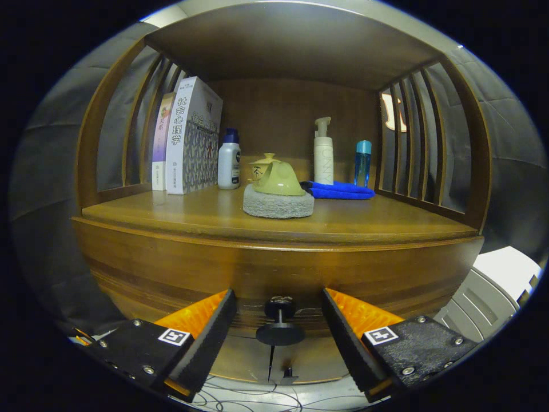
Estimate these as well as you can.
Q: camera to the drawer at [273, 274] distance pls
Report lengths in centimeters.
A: 13.1 centimeters
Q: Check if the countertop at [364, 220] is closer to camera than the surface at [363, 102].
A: yes
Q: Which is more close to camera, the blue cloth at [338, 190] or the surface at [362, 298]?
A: the surface at [362, 298]
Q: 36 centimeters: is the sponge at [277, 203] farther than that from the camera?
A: no
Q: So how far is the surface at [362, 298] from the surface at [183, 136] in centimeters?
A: 33.9 centimeters
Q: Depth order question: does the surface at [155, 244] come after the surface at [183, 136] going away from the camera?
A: no
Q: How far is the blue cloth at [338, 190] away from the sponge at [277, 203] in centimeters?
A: 18.5 centimeters
